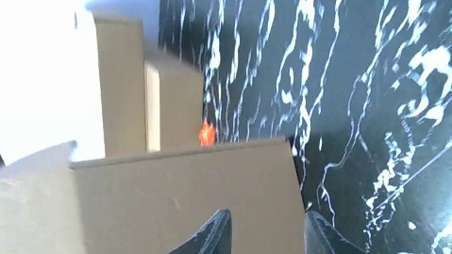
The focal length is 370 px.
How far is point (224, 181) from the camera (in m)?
0.306
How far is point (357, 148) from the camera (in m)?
0.272
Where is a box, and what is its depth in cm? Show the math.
Pixel: (175, 82)
Edges: (146, 99), (202, 99)
Apparent span = 202 - 146 = 56 px
Physical span: about 7.9 cm
Depth = focal length * physical span / apparent span = 370 * 7.9 / 56 = 52.2 cm
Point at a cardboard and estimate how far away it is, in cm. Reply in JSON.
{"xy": [89, 222], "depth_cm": 25.4}
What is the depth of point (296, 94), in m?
0.326
